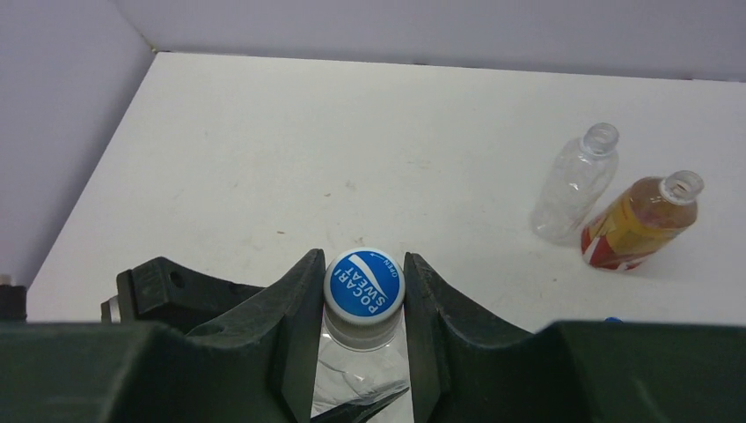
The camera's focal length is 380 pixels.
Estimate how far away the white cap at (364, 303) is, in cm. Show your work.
Physical span ≈ 3.9 cm
Edges: (364, 248), (364, 350)
Span in the image = 350 - 248 = 102 px
Distance = focal length × physical span / span in the image = 380 × 3.9 / 102 = 14.5 cm
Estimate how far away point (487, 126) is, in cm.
61.8
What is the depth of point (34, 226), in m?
0.621
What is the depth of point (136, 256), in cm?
60.4
